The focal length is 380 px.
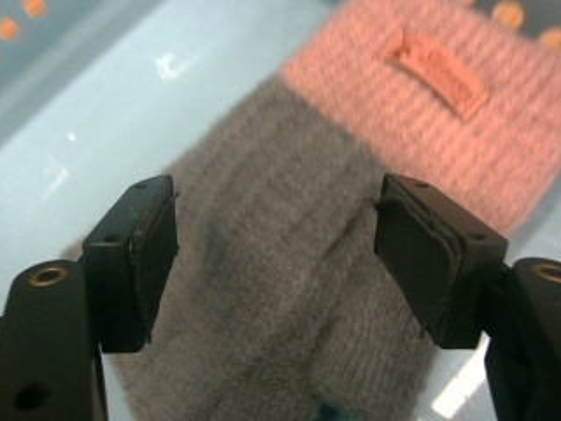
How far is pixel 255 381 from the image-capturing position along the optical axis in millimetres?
113

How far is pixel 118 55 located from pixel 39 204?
76mm

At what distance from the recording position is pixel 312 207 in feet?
0.396

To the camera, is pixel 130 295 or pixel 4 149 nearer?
pixel 130 295

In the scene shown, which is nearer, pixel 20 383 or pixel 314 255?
pixel 20 383

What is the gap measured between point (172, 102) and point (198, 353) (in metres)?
0.102

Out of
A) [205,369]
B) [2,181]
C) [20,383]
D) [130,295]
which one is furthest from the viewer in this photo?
[2,181]

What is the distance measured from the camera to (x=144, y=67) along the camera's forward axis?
0.165 m

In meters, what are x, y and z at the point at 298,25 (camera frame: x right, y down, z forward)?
(0.008, -0.081, 0.167)

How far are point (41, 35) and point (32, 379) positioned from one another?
0.545 feet

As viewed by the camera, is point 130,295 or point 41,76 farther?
point 41,76

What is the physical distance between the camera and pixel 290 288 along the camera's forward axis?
0.114m

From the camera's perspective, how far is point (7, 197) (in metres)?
0.149

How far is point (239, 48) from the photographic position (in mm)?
164

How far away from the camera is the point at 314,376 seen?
0.114 metres

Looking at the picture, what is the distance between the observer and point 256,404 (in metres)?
0.113

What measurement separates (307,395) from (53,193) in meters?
0.124

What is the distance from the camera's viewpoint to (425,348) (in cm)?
10.5

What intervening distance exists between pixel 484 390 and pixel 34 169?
0.187m

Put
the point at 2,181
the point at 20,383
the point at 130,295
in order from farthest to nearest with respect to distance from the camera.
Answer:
the point at 2,181
the point at 130,295
the point at 20,383

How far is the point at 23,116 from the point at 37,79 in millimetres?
18

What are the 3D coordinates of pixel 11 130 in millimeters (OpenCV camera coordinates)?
(-119, -35, 158)

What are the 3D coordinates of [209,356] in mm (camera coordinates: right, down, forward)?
(-22, 45, 116)
